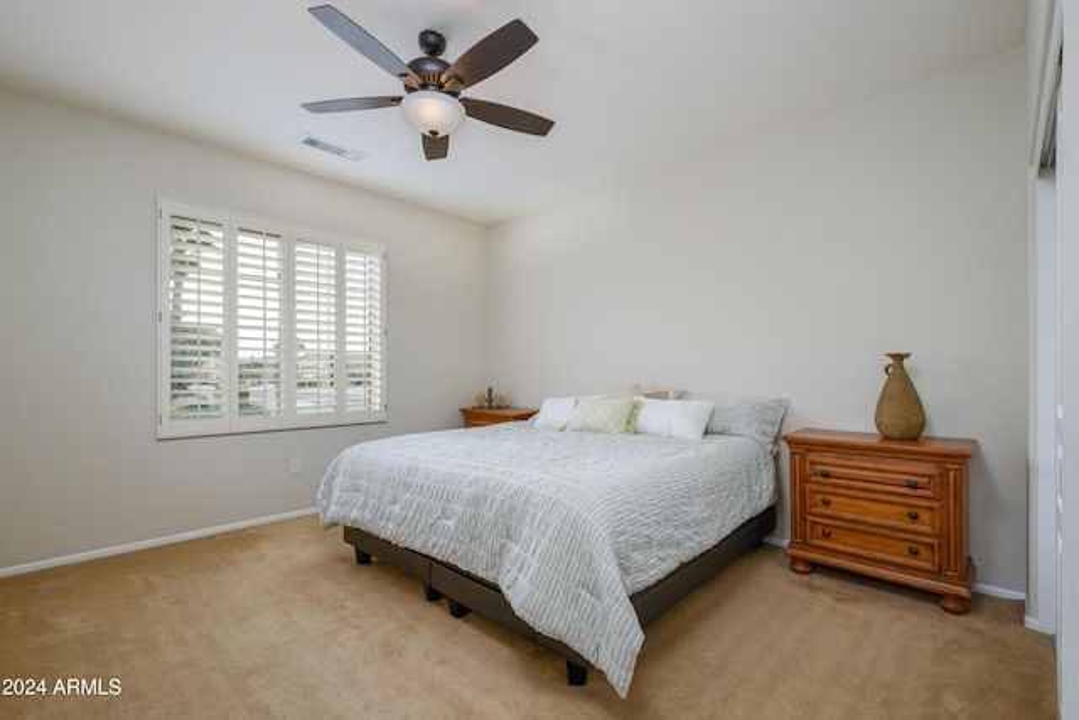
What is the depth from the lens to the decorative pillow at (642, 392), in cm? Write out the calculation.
Edge pixels: (623, 389), (669, 392)
True span across the line of sight ≈ 36.6 cm
Apparent span = √((669 - 623)² + (392 - 389)²) = 46 px
Focal length ≈ 500 px
Depth = focal length · true span / apparent span = 500 · 36.6 / 46 = 397.8 cm
